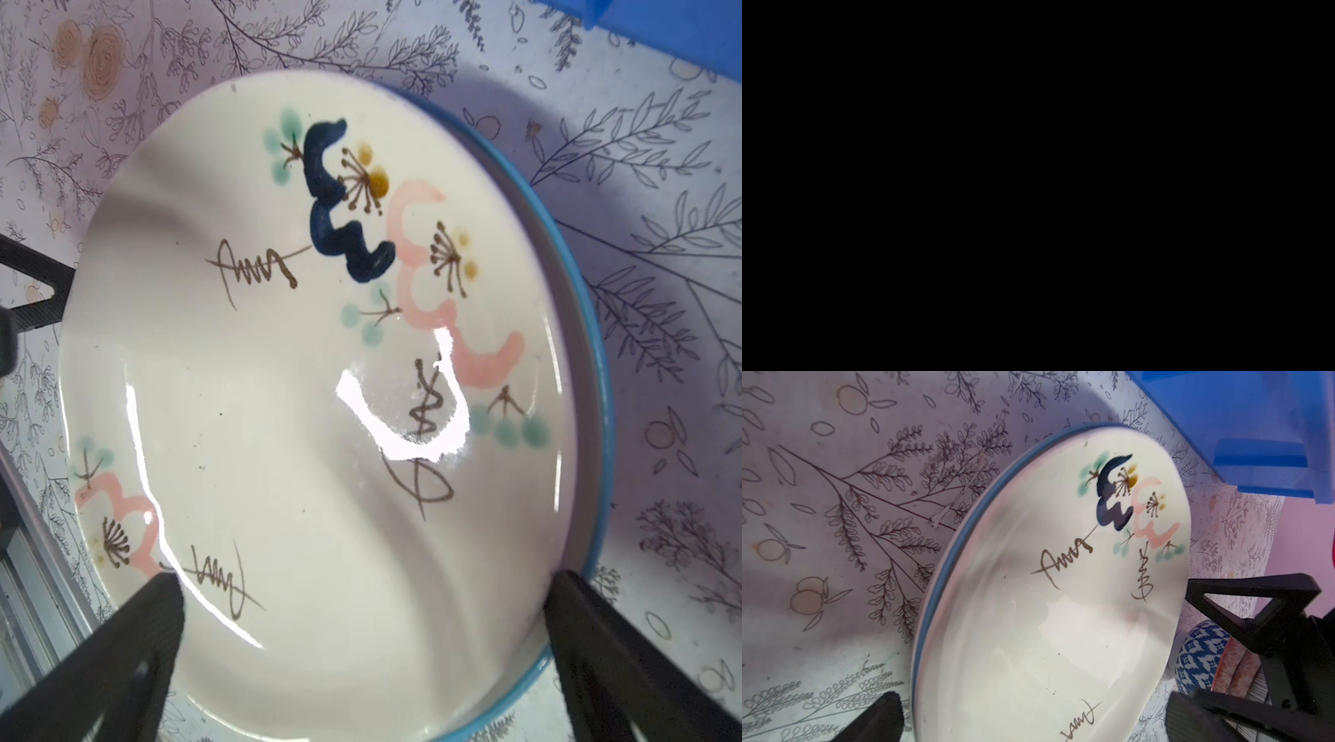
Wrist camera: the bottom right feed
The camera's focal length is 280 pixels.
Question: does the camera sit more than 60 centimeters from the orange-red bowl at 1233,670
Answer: no

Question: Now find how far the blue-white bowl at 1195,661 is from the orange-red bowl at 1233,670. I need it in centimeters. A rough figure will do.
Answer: 3

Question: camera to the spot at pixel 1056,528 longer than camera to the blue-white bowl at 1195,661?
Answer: no

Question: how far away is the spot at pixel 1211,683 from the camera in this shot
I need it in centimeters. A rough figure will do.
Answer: 28

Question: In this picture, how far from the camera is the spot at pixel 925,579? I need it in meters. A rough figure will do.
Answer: 0.13

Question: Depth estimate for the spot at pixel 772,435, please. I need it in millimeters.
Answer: 87

